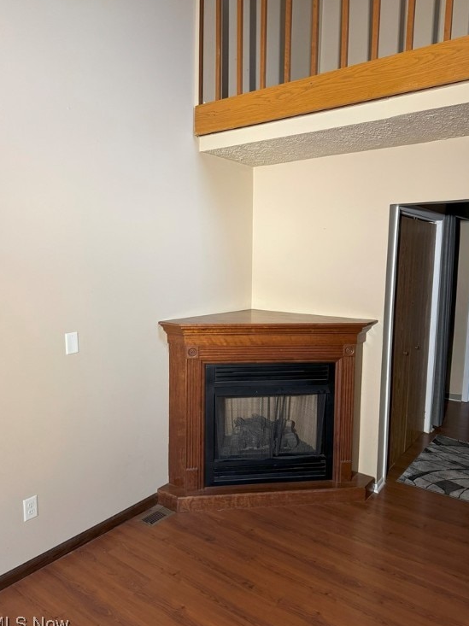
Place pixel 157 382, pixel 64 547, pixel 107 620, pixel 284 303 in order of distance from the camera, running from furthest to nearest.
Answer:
pixel 284 303, pixel 157 382, pixel 64 547, pixel 107 620

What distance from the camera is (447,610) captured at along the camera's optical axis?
6.71 feet

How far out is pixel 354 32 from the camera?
3.57m

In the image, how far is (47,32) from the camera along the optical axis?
213cm

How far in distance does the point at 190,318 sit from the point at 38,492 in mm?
1316

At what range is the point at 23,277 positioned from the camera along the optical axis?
2.11 m

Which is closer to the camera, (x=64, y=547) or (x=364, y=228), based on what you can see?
(x=64, y=547)

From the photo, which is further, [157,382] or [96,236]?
[157,382]

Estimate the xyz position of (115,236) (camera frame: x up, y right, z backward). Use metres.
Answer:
(0.41, -0.64, -2.52)

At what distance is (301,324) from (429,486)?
1506mm

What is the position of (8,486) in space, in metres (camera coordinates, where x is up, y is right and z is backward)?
(-0.79, -1.04, -2.12)

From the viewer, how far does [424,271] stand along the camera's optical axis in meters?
3.78

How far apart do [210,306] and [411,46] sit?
186 centimetres

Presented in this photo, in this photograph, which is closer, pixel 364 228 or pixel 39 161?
pixel 39 161

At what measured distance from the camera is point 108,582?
219 centimetres

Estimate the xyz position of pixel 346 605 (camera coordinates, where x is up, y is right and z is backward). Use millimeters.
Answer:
(-1296, 496, -2065)

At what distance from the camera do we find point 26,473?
7.19 feet

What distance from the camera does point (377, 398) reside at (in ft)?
10.1

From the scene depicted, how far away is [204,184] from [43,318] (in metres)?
1.42

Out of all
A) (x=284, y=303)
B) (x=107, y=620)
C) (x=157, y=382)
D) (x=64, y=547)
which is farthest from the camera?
(x=284, y=303)

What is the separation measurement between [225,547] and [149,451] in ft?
2.36

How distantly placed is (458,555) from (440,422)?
2170mm

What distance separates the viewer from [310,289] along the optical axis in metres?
3.31
